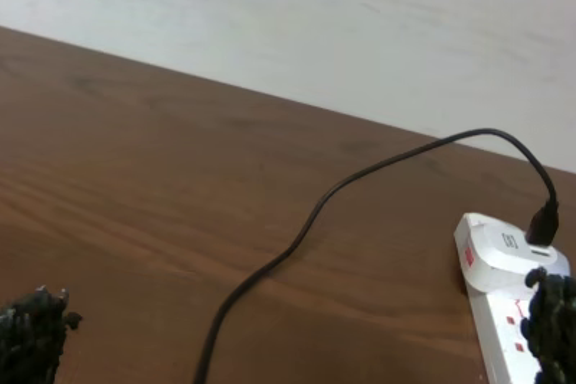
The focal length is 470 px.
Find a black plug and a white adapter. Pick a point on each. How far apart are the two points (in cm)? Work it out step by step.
Black plug: pixel (545, 223), depth ~ 33.0 cm
White adapter: pixel (497, 256), depth ~ 31.6 cm
Offset across the image ~ 4.5 cm
Depth offset = 33.0 - 31.6 = 1.4 cm
Straight-line distance = sqrt(offset across the image**2 + depth offset**2) = sqrt(4.5**2 + 1.4**2) = 4.7 cm
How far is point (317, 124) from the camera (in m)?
0.56
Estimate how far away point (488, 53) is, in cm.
55.7
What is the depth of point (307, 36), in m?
0.59
